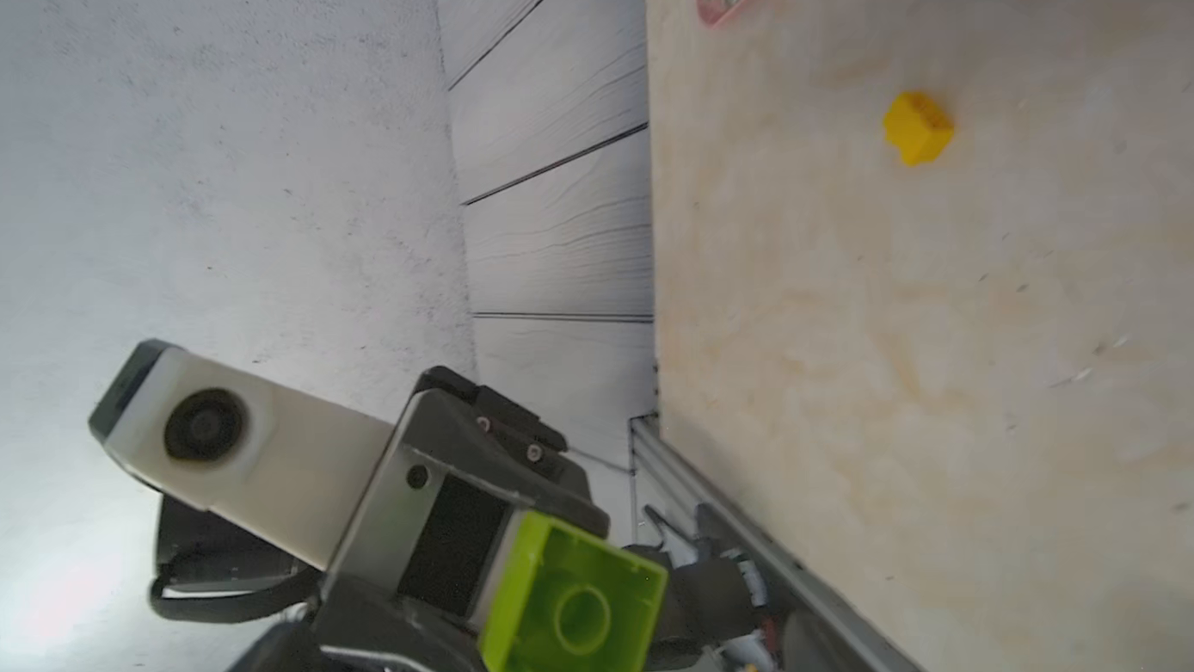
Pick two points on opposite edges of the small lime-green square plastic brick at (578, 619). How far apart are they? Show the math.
Actual size ≈ 3.4 cm
Edge pixels: (497, 592), (649, 644)
Apparent size = √((649 − 497)² + (644 − 592)²) = 161 px
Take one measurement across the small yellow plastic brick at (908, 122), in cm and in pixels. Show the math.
Actual size ≈ 3.3 cm
Edge pixels: (891, 105), (939, 152)
Apparent size = √((939 − 891)² + (152 − 105)²) = 67 px
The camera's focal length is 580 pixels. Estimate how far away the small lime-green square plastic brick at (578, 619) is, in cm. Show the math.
Distance = focal length × actual size / apparent size = 580 × 3.4 / 161 = 12.2 cm
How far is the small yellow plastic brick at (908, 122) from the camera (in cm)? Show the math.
Distance = focal length × actual size / apparent size = 580 × 3.3 / 67 = 28.6 cm
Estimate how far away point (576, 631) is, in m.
0.118
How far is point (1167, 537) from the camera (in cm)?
22.2
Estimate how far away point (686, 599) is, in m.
0.483
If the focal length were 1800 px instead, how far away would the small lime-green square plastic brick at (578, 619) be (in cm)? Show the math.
Distance = focal length × actual size / apparent size = 1800 × 3.4 / 161 = 38.0 cm
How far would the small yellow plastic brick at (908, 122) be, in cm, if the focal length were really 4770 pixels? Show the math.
Distance = focal length × actual size / apparent size = 4770 × 3.3 / 67 = 234.9 cm
